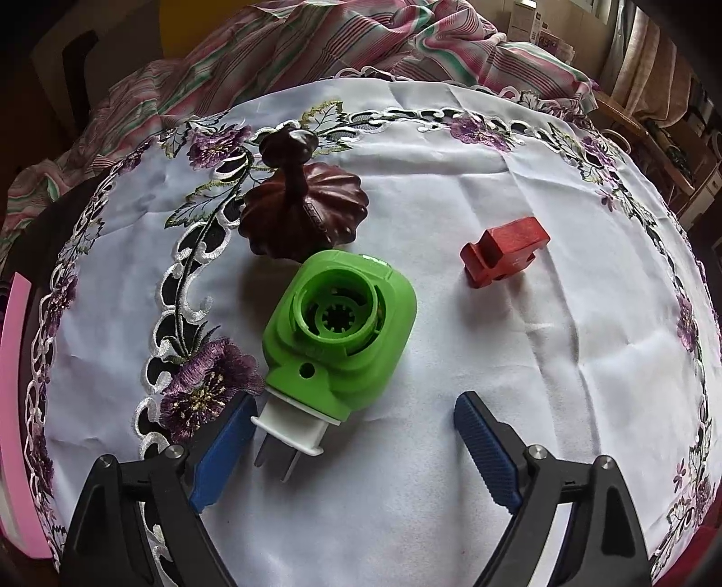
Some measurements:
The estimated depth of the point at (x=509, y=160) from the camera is 0.180 m.
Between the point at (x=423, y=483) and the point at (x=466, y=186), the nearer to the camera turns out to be the point at (x=423, y=483).
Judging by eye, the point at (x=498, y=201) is 0.159 m from the camera.
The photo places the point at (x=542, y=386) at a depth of 0.114 m.
